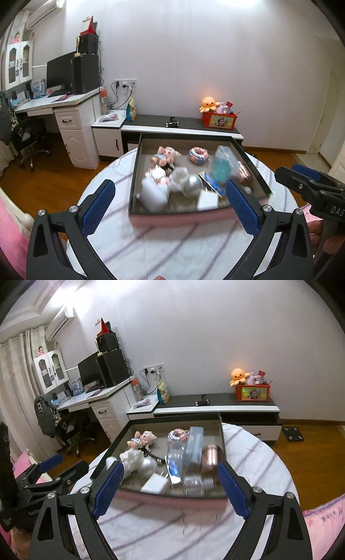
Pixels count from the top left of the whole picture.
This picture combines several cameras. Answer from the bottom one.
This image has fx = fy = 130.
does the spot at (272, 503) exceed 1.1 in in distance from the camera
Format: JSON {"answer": true}
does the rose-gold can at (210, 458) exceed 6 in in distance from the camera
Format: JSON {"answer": true}
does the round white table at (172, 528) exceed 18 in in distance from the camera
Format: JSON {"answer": false}
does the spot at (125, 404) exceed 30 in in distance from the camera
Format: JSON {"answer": true}
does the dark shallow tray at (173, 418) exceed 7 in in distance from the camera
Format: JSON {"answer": true}
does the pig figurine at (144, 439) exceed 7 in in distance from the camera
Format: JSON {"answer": true}
